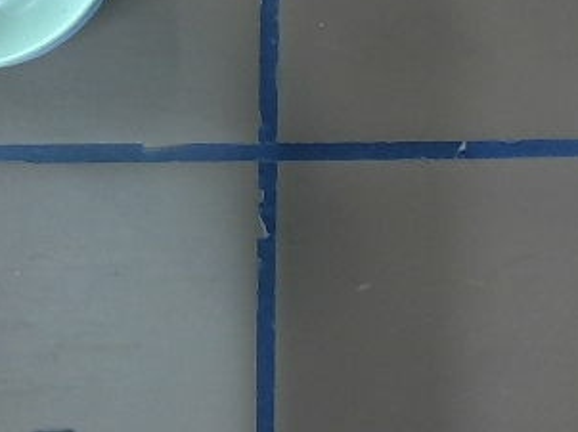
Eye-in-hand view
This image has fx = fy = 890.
Between point (x=550, y=369) and point (x=175, y=159), what's the distance in metres? Digits only.
0.231
Depth estimate for point (x=175, y=159), please. Report lengths in metres. Digits only.
0.456
What distance is point (x=406, y=213) from the camera at in metres? Digits only.
0.468
Any idea how far point (x=406, y=213) is from point (x=448, y=163) in metres? Digits only.
0.034
distance camera point (x=127, y=304)
Report lengths in metres. Digits only.
0.472
Give me the range from the camera to point (x=113, y=404). Report lengths in metres. Digits only.
0.484
Looking at this photo, what's the depth of point (x=448, y=163) in metres? Digits only.
0.463
